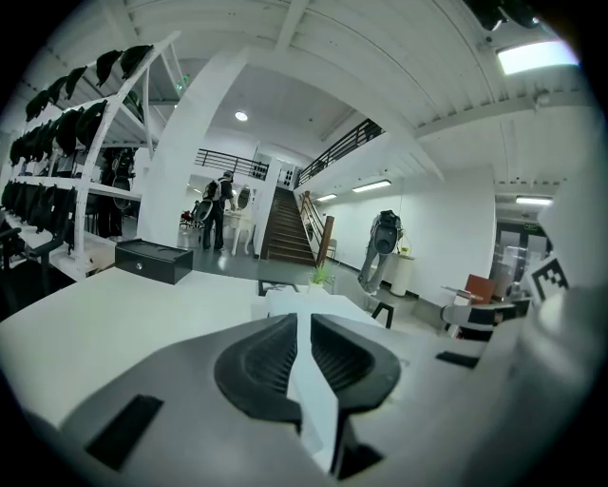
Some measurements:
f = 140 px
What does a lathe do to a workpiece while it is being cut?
It spins it.
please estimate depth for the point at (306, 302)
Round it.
36 cm
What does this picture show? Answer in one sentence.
It shows a black two-fingered gripper over a pale tabletop in a large white room with shelves and a staircase.
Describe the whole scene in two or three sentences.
A wide, fisheye view shows a bright room with white walls, a staircase leading to an upper level, and shelves of dark items on the left. In the foreground, two black gripper fingers reach over a pale surface, with a dark box nearby on the left. A person wearing a backpack stands in the background, and there is some furniture on the right.
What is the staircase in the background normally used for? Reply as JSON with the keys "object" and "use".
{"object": "staircase", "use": "walking up or down between floors"}
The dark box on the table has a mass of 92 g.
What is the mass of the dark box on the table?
The dark box has a mass of 92 g.
